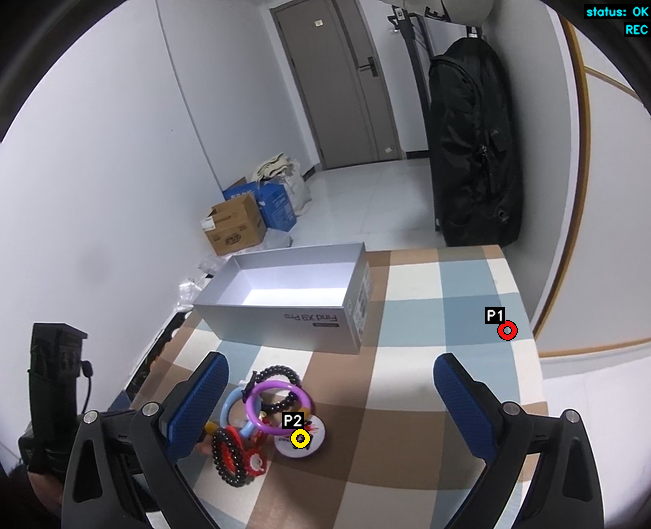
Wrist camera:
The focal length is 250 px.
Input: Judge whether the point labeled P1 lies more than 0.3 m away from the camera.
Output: No
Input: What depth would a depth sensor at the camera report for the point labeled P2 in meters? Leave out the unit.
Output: 0.165
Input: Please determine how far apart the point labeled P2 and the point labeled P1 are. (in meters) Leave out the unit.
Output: 0.204
